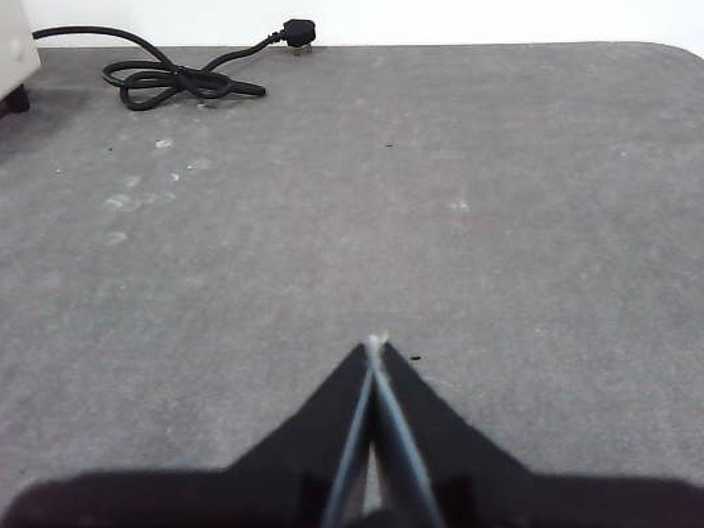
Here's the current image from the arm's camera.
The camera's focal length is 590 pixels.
- the surface at (x=29, y=244) depth (from camera) (centimeters): 37.3
- camera-to-surface at (x=431, y=462) distance (centimeters): 8.1
- front-most of the surface at (x=625, y=193), the surface at (x=647, y=428): surface at (x=647, y=428)
- depth at the surface at (x=694, y=396) (centimeters): 26.9
- the surface at (x=156, y=127)/the surface at (x=655, y=475) closer to camera: surface at (x=655, y=475)
